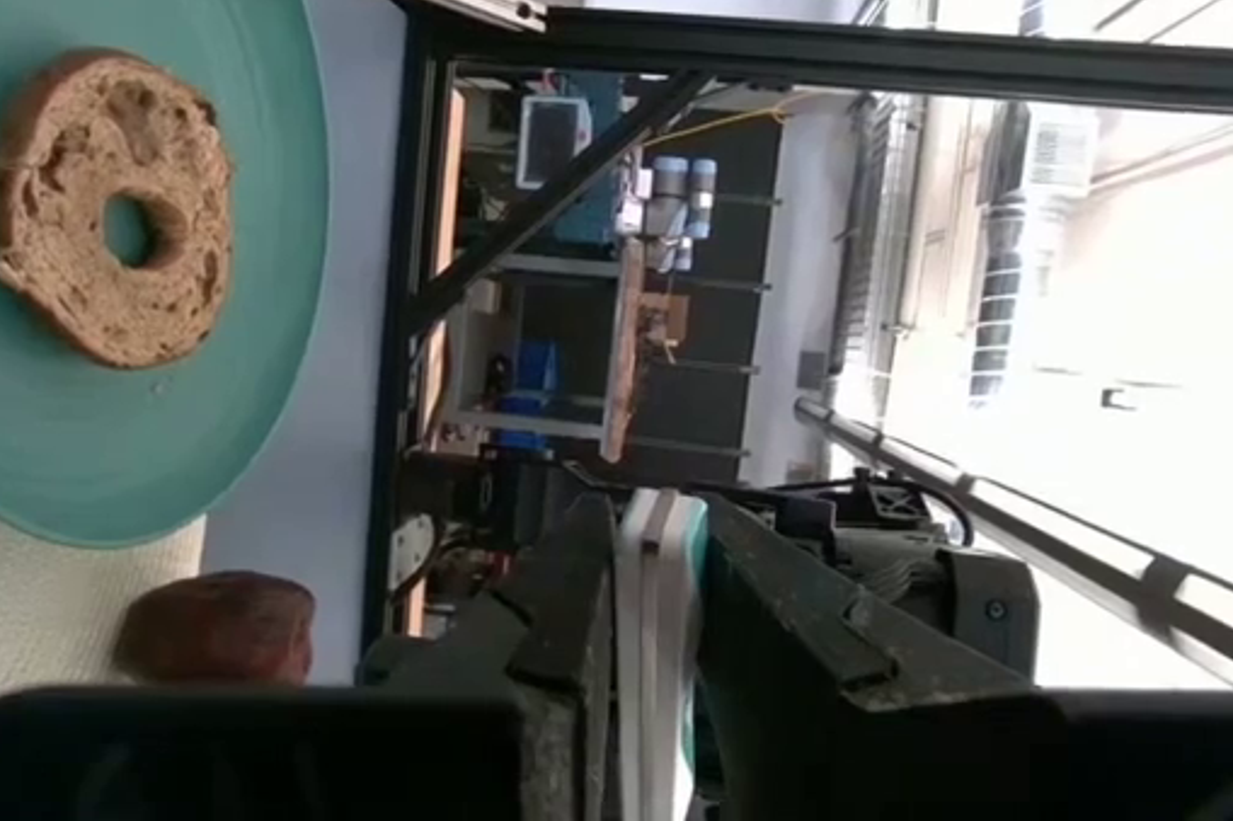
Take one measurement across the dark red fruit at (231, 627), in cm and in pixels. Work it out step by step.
True size: about 7.5 cm
Edges: (119, 627), (311, 627)
Apparent size = 311 - 119 = 192 px
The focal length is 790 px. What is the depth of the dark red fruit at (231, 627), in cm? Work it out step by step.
Depth = focal length * true size / apparent size = 790 * 7.5 / 192 = 30.9 cm
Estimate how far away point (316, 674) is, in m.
0.532
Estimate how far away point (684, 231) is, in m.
2.824
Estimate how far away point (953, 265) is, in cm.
408.2
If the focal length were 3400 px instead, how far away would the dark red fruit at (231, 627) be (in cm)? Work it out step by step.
Depth = focal length * true size / apparent size = 3400 * 7.5 / 192 = 132.8 cm
